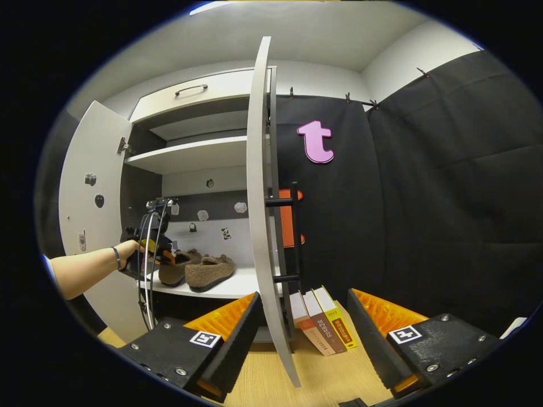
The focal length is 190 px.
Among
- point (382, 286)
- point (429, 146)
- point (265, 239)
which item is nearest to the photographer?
point (265, 239)

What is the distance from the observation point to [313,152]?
79.5 centimetres

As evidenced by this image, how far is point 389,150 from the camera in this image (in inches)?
30.02

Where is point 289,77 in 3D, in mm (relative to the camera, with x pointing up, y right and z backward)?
(1339, 104, -1293)

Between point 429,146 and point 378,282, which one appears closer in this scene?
point 429,146

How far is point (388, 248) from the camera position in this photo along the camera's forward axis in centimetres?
75.9

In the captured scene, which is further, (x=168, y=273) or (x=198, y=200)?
(x=198, y=200)

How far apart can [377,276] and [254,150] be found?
92.1 centimetres

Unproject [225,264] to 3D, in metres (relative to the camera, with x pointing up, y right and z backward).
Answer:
(-0.215, -0.150, -0.533)

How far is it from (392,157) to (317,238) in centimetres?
60.7

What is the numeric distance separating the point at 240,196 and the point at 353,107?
34.12 inches

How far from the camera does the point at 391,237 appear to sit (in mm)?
746

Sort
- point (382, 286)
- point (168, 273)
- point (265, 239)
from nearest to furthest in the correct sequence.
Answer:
point (265, 239), point (168, 273), point (382, 286)

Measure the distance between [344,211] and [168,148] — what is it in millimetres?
749

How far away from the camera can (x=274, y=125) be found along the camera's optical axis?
38.9 centimetres

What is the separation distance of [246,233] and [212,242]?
151mm

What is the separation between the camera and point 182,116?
0.48m

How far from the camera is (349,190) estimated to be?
782 mm

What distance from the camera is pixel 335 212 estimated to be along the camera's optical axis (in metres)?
0.77

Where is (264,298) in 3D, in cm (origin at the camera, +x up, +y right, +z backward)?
(-10.3, -1.0, -15.4)

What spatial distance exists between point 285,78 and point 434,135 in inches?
54.48

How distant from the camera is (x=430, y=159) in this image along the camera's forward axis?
1.757 feet
